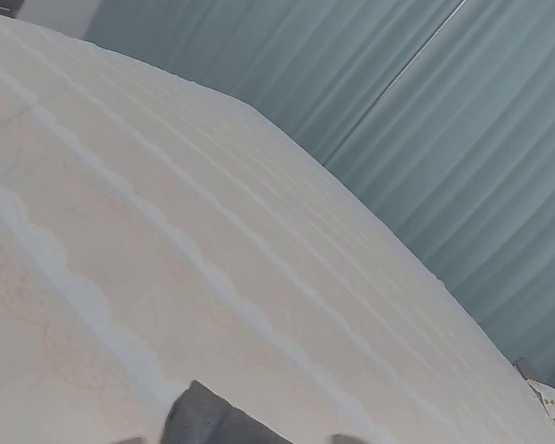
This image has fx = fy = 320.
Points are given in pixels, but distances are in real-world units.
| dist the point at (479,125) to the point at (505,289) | 69.6 centimetres |
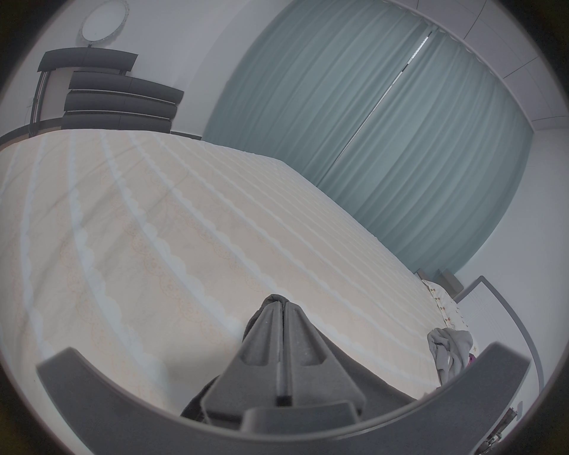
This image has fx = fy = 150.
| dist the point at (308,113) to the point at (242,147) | 78.1 centimetres |
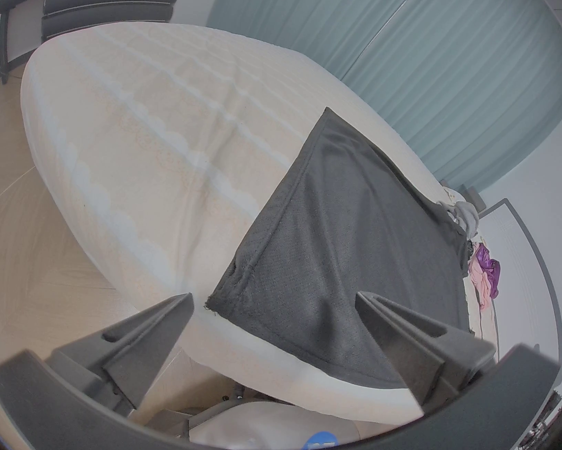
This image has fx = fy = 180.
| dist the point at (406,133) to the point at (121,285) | 184.0 centimetres |
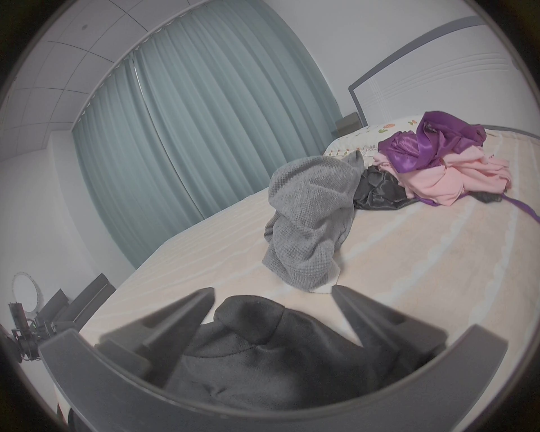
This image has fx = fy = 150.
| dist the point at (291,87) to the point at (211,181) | 117.6 centimetres |
